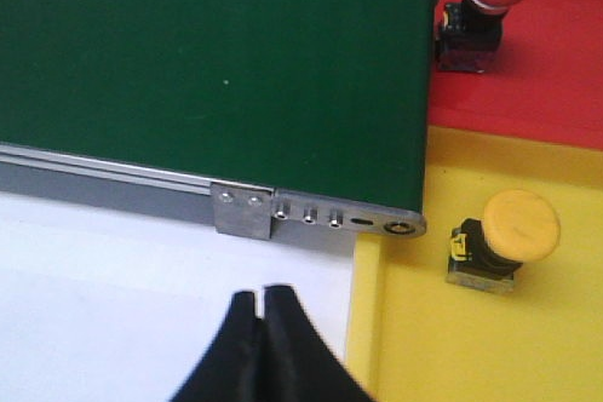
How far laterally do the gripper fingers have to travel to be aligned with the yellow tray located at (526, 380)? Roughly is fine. 6in right
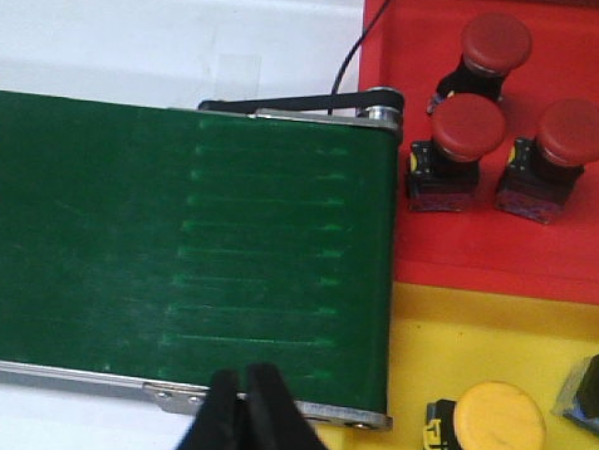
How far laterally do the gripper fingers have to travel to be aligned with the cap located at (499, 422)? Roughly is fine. 4in right
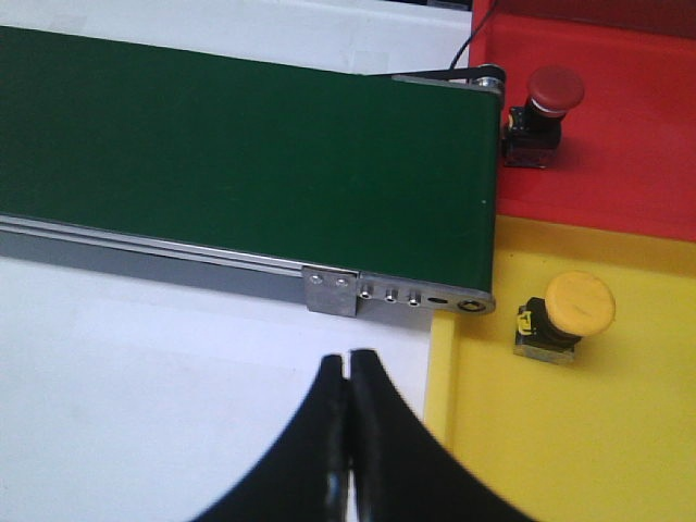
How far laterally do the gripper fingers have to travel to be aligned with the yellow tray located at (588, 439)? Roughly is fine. 6in right
